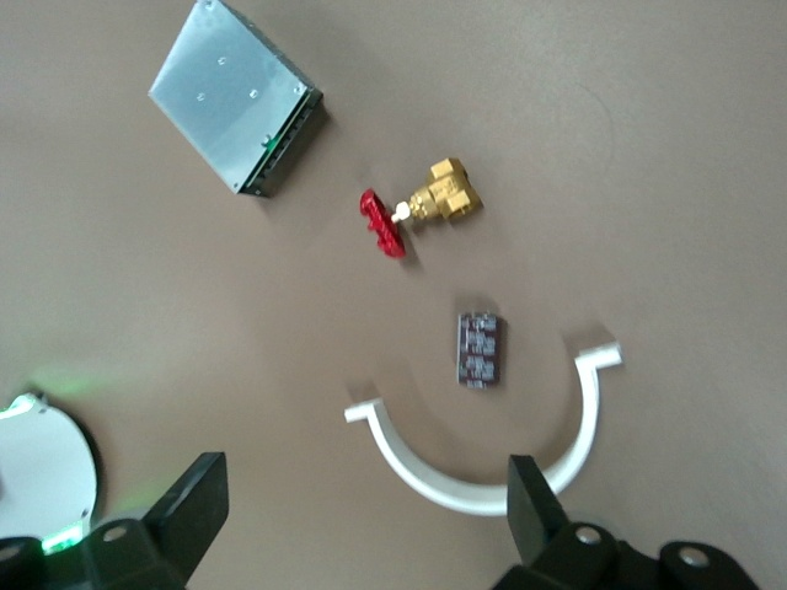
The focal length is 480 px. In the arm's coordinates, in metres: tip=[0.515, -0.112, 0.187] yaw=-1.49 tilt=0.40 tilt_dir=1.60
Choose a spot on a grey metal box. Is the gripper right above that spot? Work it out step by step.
Grey metal box: at (237, 95)
Spot straight below the gripper: (477, 378)
Offset right in the picture ≈ -0.180 m
Offset up in the picture ≈ 0.205 m
Picture right, in the arm's axes = (cos(yaw), sin(yaw)) = (cos(-1.49), sin(-1.49)) = (0.081, -0.997)
Picture up, in the arm's axes = (-sin(yaw), cos(yaw)) = (0.997, 0.081)
Move = offset right · picture right + offset up · picture up = -0.180 · (0.081, -0.997) + 0.205 · (0.997, 0.081) = (0.190, 0.196) m
Goal = tip + move = (0.515, -0.112) + (0.190, 0.196) = (0.705, 0.084) m
Distance to move = √(0.190² + 0.196²) = 0.273 m
Lined up (within 0.02 m)? 0.273 ≥ 0.02, so no
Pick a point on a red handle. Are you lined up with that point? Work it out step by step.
Red handle: at (383, 225)
Spot straight below the gripper: (477, 378)
Offset right in the picture ≈ -0.059 m
Offset up in the picture ≈ 0.101 m
Picture right, in the arm's axes = (cos(yaw), sin(yaw)) = (cos(-1.49), sin(-1.49)) = (0.081, -0.997)
Picture up, in the arm's axes = (-sin(yaw), cos(yaw)) = (0.997, 0.081)
Move = offset right · picture right + offset up · picture up = -0.059 · (0.081, -0.997) + 0.101 · (0.997, 0.081) = (0.096, 0.067) m
Goal = tip + move = (0.515, -0.112) + (0.096, 0.067) = (0.611, -0.045) m
Distance to move = √(0.096² + 0.067²) = 0.117 m
Lined up (within 0.02 m)? 0.117 ≥ 0.02, so no
